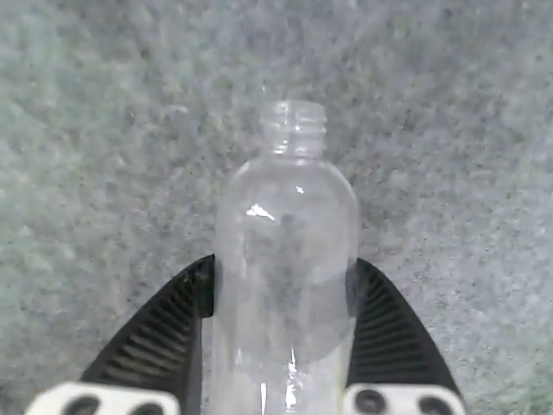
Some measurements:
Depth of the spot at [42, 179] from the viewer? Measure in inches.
About 5.6 inches.
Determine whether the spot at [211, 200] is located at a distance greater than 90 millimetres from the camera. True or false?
True.
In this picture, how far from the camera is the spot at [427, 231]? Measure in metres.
About 0.163 metres.
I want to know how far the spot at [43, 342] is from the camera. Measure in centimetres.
About 16.2 centimetres.
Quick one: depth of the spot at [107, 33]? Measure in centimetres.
About 12.9 centimetres.
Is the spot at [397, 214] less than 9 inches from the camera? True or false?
True.
